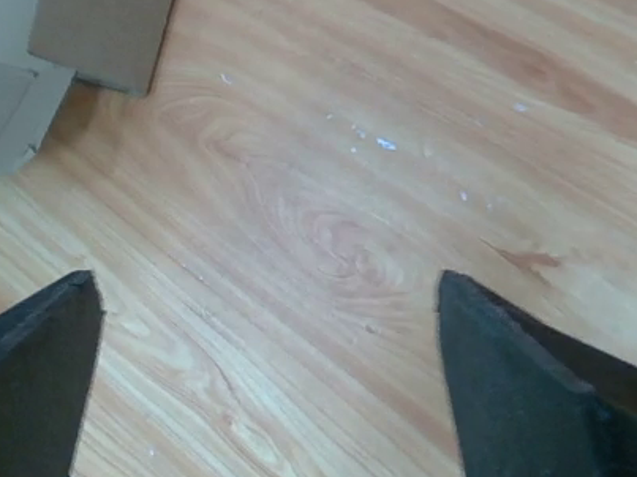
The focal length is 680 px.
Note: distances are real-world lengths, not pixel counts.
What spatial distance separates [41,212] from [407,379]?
0.633ft

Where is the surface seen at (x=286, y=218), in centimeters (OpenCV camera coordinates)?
(-1.4, -0.9, 29.4)

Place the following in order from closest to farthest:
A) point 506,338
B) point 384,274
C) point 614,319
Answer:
point 506,338, point 614,319, point 384,274

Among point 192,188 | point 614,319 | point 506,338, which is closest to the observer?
point 506,338

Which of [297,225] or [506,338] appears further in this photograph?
[297,225]

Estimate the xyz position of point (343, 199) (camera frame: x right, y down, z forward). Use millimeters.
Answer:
(10, -17, 287)

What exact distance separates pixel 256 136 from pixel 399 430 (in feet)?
0.450

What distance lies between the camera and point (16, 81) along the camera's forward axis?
333 millimetres

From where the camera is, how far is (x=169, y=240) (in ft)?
1.012

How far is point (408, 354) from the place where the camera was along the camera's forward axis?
279 millimetres

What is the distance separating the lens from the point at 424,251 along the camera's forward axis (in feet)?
0.912

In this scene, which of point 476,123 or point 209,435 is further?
point 209,435

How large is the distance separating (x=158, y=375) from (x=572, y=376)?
24.5 centimetres

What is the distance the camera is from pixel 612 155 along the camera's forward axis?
260mm

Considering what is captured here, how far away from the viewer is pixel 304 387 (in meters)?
0.290

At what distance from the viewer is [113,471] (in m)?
0.313

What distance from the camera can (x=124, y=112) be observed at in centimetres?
31.7

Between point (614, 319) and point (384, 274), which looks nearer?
point (614, 319)

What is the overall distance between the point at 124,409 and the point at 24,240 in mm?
99

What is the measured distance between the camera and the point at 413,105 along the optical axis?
28.0 centimetres

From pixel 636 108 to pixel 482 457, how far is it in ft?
0.614

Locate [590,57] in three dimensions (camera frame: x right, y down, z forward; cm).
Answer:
(10.3, -6.9, 26.3)

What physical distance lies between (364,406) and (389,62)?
0.468 feet
